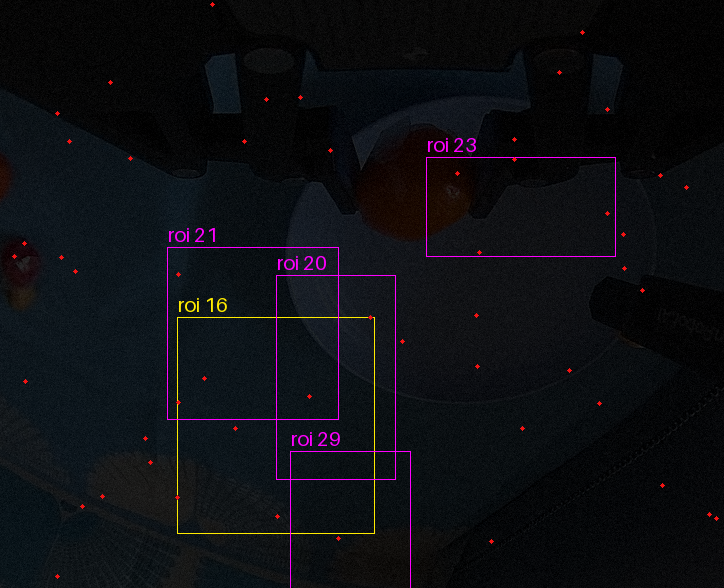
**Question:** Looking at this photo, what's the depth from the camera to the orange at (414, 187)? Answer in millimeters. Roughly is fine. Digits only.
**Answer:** 120

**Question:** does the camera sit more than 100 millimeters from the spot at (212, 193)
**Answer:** yes

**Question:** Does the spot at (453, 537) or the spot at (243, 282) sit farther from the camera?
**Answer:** spot at (453, 537)

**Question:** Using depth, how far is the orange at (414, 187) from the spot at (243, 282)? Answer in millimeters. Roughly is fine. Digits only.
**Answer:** 199

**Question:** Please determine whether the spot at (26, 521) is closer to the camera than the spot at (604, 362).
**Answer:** no

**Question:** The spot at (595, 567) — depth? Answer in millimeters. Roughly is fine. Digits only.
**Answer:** 323

